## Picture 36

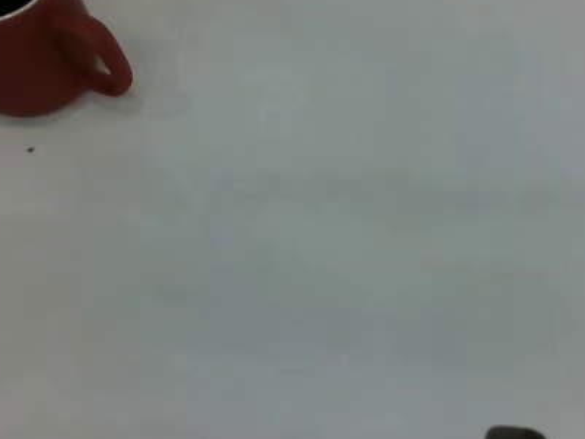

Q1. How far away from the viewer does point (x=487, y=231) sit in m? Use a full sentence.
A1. Point (x=487, y=231) has a depth from the camera of 0.483 meters.

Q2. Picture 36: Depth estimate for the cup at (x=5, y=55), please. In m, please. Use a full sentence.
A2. Relative to the camera, the cup at (x=5, y=55) sits at a depth of 0.480 meters.

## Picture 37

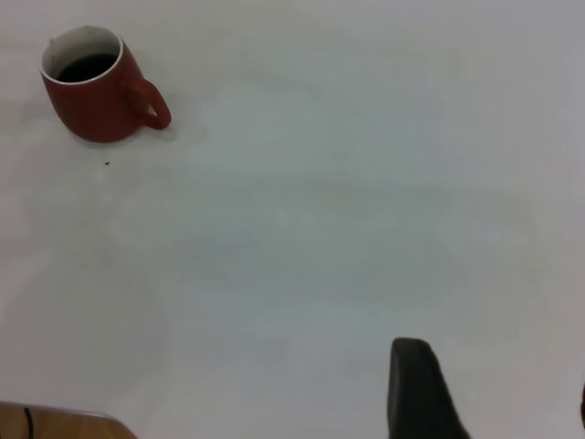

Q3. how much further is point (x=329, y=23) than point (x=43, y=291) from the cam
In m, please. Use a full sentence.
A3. The depth gap between point (x=43, y=291) and the farther point (x=329, y=23) is 0.150 meters.

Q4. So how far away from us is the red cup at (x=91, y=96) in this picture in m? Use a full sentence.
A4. The red cup at (x=91, y=96) is at a depth of 0.466 meters.

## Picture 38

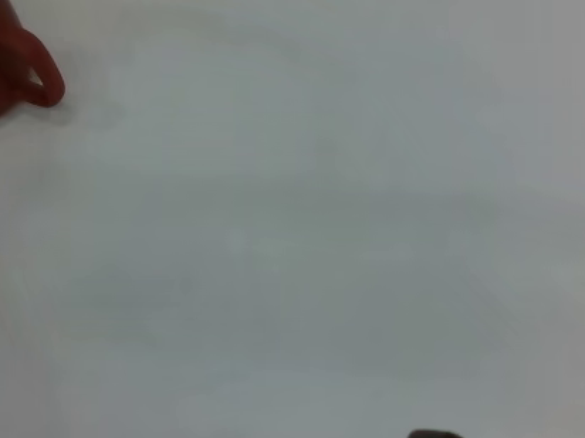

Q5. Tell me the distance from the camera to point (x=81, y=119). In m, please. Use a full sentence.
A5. Measured from the camera, point (x=81, y=119) is 0.523 meters away.

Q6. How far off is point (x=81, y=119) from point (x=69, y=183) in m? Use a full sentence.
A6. Measured in 3D, the distance from point (x=69, y=183) to point (x=81, y=119) is 0.046 meters.

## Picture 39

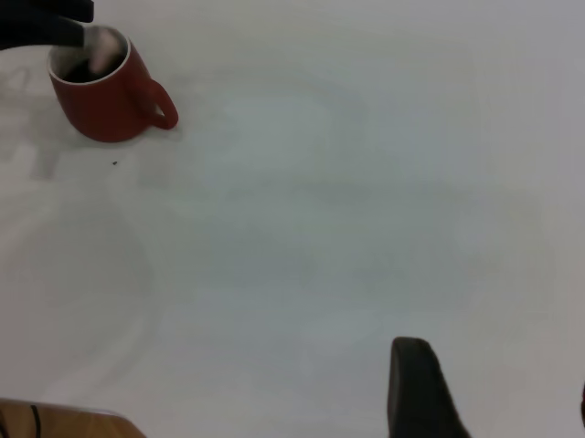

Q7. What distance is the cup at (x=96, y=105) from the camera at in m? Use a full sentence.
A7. The cup at (x=96, y=105) has a depth from the camera of 0.475 meters.

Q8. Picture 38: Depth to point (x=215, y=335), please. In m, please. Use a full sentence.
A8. From the look of it, point (x=215, y=335) is 0.453 meters from the camera.

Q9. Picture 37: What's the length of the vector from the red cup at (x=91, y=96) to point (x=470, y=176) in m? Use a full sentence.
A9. Measured in 3D, the distance from the red cup at (x=91, y=96) to point (x=470, y=176) is 0.337 meters.

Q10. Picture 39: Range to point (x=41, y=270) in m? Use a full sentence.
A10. Measured from the camera, point (x=41, y=270) is 0.462 meters away.

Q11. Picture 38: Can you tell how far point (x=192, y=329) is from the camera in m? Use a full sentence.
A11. Point (x=192, y=329) has a depth from the camera of 0.455 meters.

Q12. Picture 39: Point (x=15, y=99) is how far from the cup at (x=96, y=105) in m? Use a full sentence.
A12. Measured in 3D, the distance from the cup at (x=96, y=105) to point (x=15, y=99) is 0.132 meters.

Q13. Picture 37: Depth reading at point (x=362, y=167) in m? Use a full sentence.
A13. The depth of point (x=362, y=167) is 0.510 meters.

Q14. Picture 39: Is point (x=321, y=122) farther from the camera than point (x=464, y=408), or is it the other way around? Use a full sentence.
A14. Of point (x=321, y=122) and point (x=464, y=408), the one farther from the camera is point (x=321, y=122).

